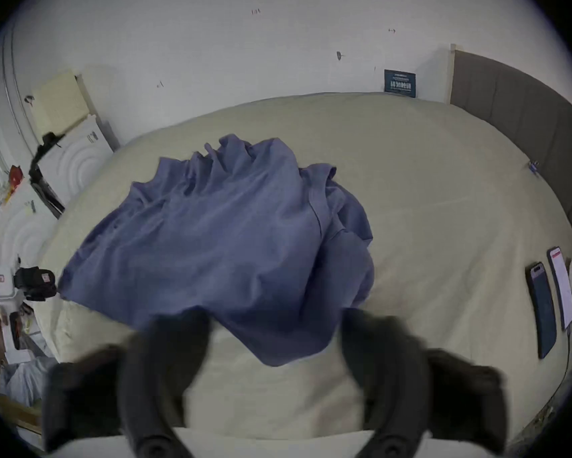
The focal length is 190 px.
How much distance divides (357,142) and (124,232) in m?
0.494

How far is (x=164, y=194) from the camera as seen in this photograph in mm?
334

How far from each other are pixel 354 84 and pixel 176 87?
0.947 meters

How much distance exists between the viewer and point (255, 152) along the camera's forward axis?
0.348 meters

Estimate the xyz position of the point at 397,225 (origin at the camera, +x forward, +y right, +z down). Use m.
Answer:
(0.218, 0.142, -0.004)

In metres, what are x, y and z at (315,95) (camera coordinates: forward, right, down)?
(0.704, 0.138, -0.589)

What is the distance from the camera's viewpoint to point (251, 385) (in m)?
0.136

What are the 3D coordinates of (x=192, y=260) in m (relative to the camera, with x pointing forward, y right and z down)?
(0.224, -0.119, 0.041)

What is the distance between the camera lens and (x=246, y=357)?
154 mm

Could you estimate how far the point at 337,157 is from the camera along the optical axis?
1.073ft

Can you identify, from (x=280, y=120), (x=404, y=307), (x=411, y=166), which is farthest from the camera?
(x=280, y=120)

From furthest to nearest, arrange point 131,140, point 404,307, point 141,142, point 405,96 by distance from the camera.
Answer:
point 131,140
point 141,142
point 405,96
point 404,307

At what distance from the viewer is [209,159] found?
1.187 ft

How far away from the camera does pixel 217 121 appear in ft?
2.124

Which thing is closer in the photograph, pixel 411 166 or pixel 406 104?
pixel 411 166

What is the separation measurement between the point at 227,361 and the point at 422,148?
48.9 cm

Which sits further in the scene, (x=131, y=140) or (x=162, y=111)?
(x=131, y=140)

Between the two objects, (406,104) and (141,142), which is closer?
(406,104)

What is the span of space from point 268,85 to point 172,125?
0.602 meters

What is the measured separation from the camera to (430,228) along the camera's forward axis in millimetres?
204

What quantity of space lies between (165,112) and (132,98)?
0.303 m

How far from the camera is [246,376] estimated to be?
143 mm

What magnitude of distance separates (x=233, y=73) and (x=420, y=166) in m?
0.935
